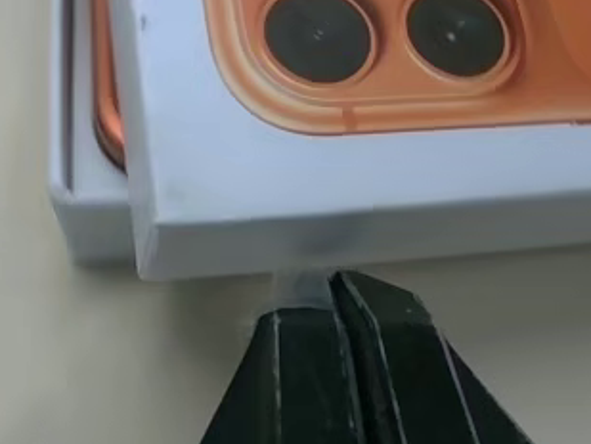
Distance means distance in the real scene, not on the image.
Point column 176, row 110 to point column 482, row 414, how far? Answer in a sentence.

The straight-line distance between point column 176, row 110 and point column 482, row 414 is 0.047m.

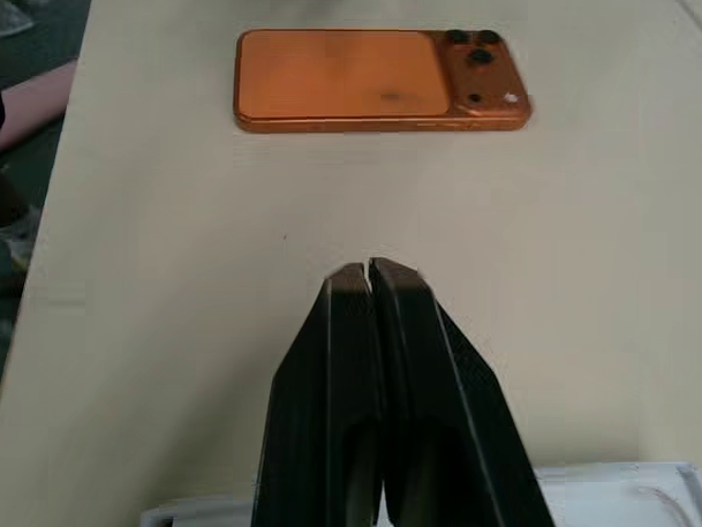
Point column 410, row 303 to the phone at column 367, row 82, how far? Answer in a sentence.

The straight-line distance between point column 410, row 303 and the phone at column 367, row 82 is 0.196m.

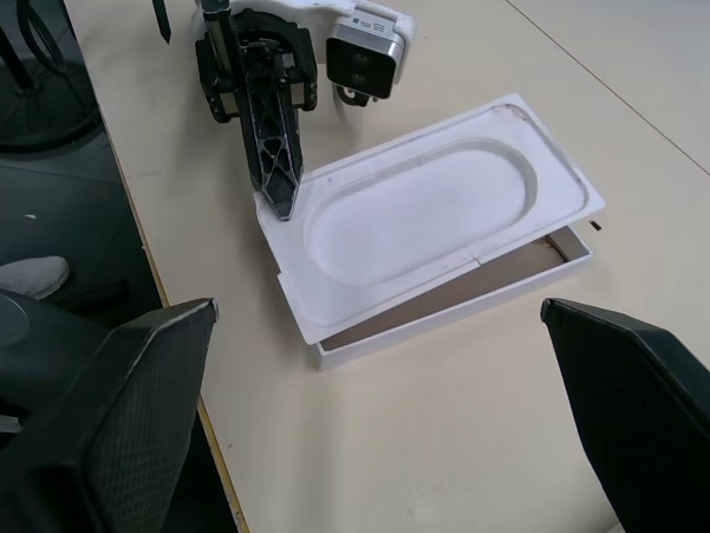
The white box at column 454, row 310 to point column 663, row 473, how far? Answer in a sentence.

The straight-line distance between the white box at column 454, row 310 and point column 663, row 473 is 0.187m.

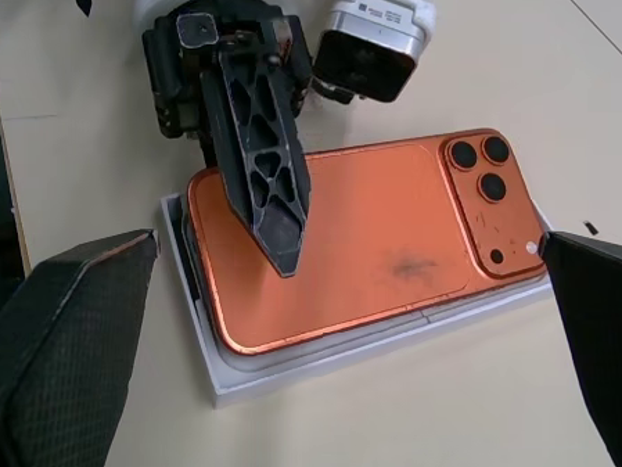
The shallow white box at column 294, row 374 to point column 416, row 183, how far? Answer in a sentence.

The straight-line distance between the shallow white box at column 294, row 374 and point column 416, row 183 is 0.101m.

